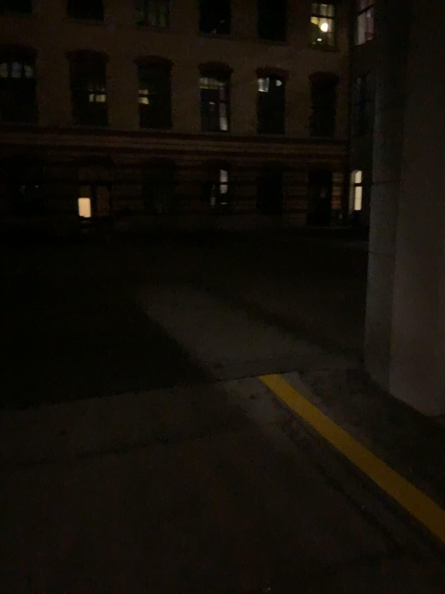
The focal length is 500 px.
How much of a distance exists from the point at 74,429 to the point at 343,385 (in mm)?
1897

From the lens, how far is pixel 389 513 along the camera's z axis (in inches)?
88.8

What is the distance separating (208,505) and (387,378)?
1.81 metres

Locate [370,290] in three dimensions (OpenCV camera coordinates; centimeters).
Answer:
(111, 0, 370)

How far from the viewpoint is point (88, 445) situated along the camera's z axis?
2811mm

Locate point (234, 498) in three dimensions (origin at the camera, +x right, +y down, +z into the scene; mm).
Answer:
(59, 984, 2346)

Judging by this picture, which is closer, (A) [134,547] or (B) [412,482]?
(A) [134,547]

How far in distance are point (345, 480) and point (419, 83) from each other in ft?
7.61

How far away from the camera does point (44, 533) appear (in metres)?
2.11

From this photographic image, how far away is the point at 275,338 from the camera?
4867 mm

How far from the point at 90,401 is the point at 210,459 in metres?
1.12

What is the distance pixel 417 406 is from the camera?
10.4ft

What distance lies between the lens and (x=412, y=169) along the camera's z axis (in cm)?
307

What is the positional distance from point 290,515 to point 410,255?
69.4 inches

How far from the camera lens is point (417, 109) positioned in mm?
3004

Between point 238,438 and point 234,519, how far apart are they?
0.72m

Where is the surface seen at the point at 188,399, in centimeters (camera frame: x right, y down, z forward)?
(-23, 75, 345)

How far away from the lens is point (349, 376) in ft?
12.4

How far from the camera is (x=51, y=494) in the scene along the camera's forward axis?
2.37 metres
